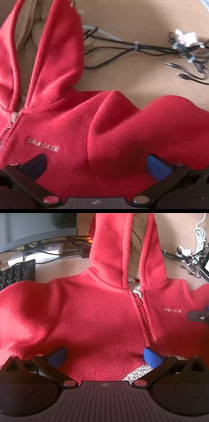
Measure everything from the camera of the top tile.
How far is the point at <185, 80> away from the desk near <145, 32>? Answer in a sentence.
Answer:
My estimate is 14.3 cm.
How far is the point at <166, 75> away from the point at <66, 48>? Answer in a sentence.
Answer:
My estimate is 18.2 cm.
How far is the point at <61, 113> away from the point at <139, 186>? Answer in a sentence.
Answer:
My estimate is 13.5 cm.
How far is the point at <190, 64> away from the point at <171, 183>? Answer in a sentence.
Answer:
My estimate is 29.5 cm.
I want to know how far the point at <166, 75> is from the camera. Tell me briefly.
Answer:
Somewhere near 26.6 cm.
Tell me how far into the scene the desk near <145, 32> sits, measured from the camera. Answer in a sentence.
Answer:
The depth is 31.1 cm.
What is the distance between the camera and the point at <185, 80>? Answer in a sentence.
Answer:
That's 25.3 cm.
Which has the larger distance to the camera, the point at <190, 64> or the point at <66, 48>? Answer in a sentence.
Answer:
That would be the point at <190, 64>.
